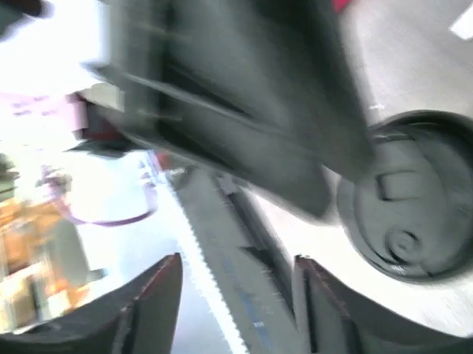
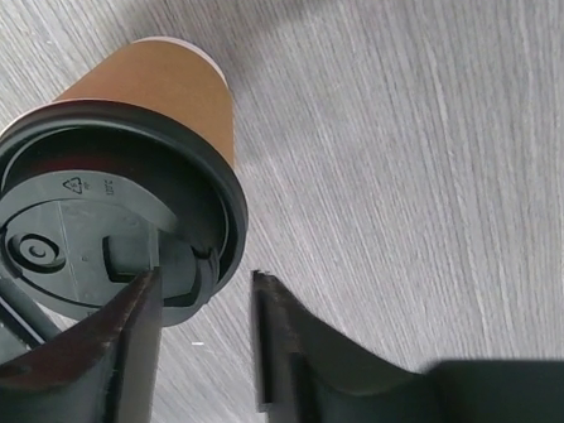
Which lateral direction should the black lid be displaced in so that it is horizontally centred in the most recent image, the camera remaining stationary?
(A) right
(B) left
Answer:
(A) right
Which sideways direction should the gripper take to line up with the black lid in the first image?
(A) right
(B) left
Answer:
(A) right
